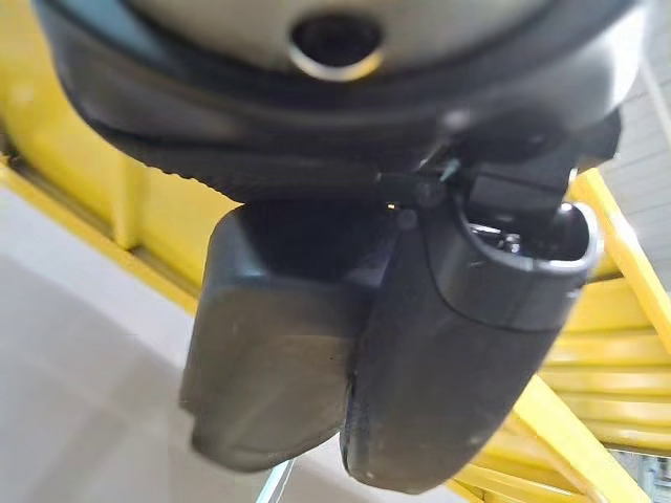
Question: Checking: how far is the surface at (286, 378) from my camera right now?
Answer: approximately 9.0 centimeters

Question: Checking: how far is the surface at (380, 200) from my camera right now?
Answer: approximately 6.8 centimeters

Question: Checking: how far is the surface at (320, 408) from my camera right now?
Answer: approximately 9.8 centimeters

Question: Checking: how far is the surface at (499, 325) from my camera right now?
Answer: approximately 6.4 centimeters

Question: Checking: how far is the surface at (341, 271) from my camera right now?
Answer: approximately 7.5 centimeters

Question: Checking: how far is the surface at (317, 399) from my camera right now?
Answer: approximately 9.6 centimeters

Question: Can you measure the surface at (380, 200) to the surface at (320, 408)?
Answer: approximately 6.7 centimeters

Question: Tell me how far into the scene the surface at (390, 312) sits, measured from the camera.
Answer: approximately 7.2 centimeters

